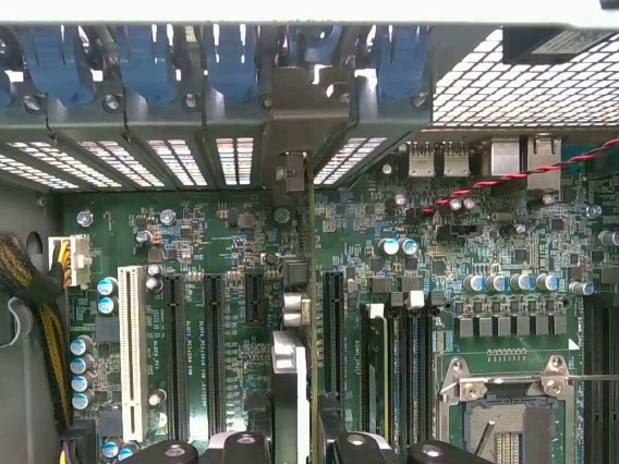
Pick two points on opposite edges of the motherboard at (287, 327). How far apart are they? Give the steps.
Physical size: about 27.9 cm
Edge pixels: (70, 327), (593, 327)
Size in the image = 593 - 70 = 523 px
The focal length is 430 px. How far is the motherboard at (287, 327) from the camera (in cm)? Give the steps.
Distance = focal length * physical size / size in the image = 430 * 27.9 / 523 = 22.9 cm
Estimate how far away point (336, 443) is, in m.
0.113
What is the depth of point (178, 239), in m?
0.220
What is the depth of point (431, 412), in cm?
22.7
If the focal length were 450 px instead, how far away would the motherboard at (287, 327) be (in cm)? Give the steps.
Distance = focal length * physical size / size in the image = 450 * 27.9 / 523 = 24.0 cm
